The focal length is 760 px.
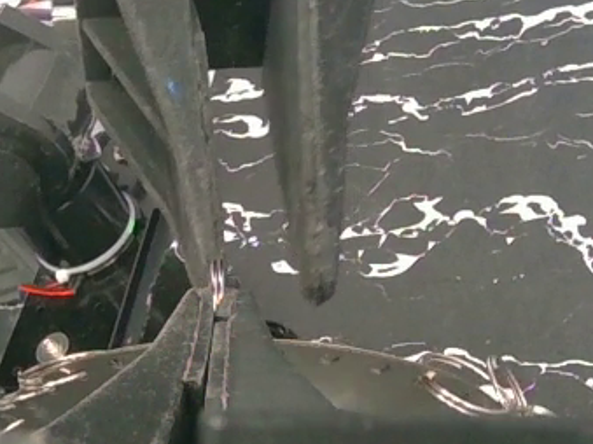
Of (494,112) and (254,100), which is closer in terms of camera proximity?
(494,112)

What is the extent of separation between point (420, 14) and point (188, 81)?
1.288 ft

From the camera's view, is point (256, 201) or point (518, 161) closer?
point (518, 161)

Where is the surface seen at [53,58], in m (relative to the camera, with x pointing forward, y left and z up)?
(0.374, 0.122, 0.082)

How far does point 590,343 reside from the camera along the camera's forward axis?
0.334 meters

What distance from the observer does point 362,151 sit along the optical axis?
44.8 cm

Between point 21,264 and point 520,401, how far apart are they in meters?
0.300

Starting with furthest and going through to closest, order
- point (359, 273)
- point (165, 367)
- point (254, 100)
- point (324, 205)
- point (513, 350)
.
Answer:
point (254, 100) → point (359, 273) → point (513, 350) → point (324, 205) → point (165, 367)

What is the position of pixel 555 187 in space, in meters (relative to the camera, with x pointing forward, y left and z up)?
(0.391, -0.131, 0.017)

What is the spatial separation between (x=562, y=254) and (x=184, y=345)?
294 millimetres

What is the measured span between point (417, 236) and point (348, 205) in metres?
0.046

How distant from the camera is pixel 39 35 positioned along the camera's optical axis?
0.374 meters

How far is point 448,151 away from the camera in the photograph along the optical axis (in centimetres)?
42.8

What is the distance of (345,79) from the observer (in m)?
0.160

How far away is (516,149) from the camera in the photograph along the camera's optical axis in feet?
1.356

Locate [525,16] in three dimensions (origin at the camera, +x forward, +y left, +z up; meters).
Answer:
(0.479, -0.142, 0.128)

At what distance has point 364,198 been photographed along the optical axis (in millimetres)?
424

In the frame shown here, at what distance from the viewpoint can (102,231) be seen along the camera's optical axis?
422mm

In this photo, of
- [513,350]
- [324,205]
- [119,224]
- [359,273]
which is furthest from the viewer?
[119,224]

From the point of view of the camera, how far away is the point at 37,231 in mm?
398

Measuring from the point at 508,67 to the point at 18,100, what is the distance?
27.9 centimetres

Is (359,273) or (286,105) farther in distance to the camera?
(359,273)

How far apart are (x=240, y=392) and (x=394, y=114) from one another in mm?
384
